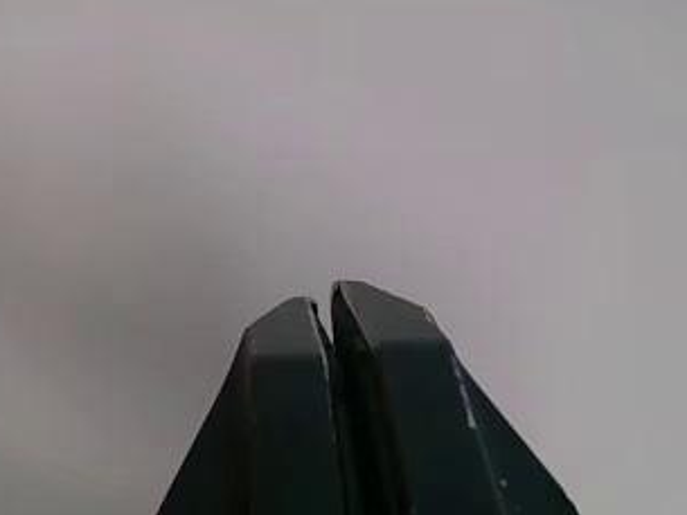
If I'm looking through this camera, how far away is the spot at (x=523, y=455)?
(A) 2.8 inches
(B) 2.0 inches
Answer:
(A) 2.8 inches
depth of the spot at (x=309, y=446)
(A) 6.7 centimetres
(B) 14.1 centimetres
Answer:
(A) 6.7 centimetres
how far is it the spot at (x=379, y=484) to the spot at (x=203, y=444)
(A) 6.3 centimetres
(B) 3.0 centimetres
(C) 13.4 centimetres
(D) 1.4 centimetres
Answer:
(D) 1.4 centimetres
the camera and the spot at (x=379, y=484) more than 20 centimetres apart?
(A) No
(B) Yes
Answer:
(A) No
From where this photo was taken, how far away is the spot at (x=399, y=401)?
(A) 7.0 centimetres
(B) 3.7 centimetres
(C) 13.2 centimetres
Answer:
(A) 7.0 centimetres
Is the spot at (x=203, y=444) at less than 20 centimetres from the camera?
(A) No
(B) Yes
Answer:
(B) Yes
